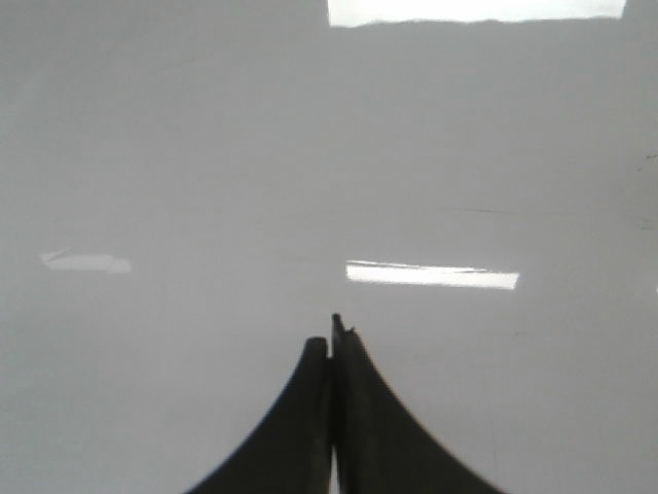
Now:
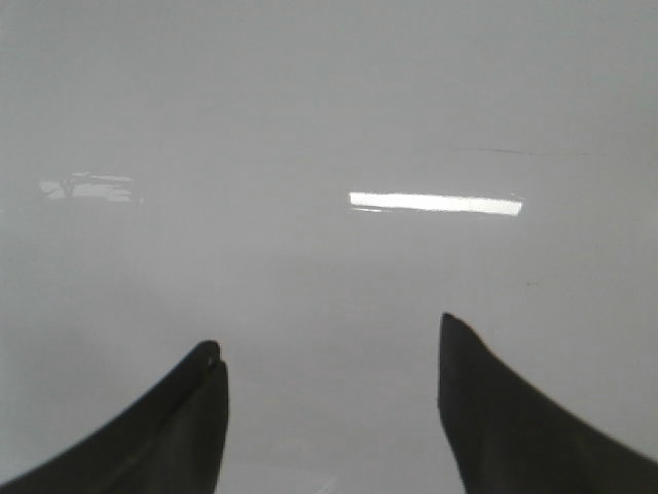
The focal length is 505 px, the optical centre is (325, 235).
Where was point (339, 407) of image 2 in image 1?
hidden
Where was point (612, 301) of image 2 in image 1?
[597, 350]
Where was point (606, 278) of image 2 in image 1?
[589, 328]
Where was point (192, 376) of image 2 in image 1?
on the gripper
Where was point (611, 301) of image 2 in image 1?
[596, 350]
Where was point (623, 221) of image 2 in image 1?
[602, 274]
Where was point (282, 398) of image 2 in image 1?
hidden
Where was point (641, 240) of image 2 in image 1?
[619, 292]
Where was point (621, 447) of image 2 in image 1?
on the gripper
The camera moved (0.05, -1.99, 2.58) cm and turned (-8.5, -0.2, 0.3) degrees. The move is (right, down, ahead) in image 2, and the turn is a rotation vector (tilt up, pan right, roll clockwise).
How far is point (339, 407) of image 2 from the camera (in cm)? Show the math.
Match in image 1: hidden, so can't triangulate
Estimated depth ≈ 40.7 cm
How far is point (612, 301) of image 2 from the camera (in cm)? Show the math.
Match in image 1: (597, 350)
Lens distortion: small
Without the rotation = (597, 350) rotated by (8.5, 0.2, -0.3) degrees = (594, 272)
Disparity in y = 272 − 301 = -29 px
Pixels from centre = 272 − 235 = 37 px
Depth = (focal length × move down − pixels from centre × move ahead) / disparity = (505 × (-1.99) − 37 × 2.58) / (-29) = (-1004.95 − 95.46) / (-29) = -1100.41 / (-29) = 37.9 cm
